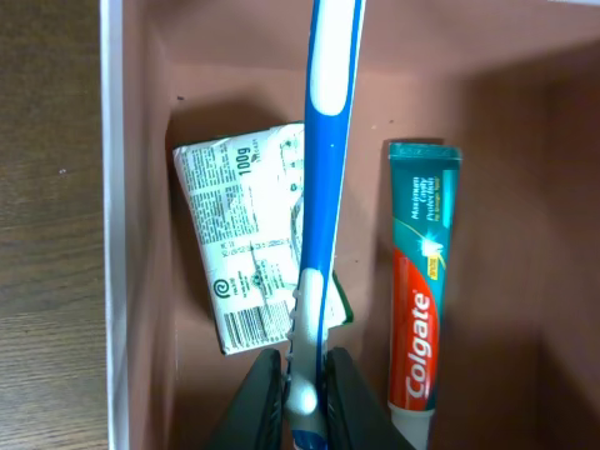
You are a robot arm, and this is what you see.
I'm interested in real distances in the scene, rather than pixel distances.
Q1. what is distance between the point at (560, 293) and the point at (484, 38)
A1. They're about 13.2 centimeters apart.

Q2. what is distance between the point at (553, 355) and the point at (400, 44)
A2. They're about 17.3 centimeters apart.

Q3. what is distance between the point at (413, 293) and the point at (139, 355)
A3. They're about 12.0 centimeters apart.

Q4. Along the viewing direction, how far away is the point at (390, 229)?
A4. Close to 19.9 centimeters.

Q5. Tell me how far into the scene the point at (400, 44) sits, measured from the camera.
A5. The point at (400, 44) sits about 16.0 centimeters away.

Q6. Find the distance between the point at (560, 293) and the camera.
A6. The point at (560, 293) sits about 20.1 centimeters away.

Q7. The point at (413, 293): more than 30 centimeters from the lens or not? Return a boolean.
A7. false

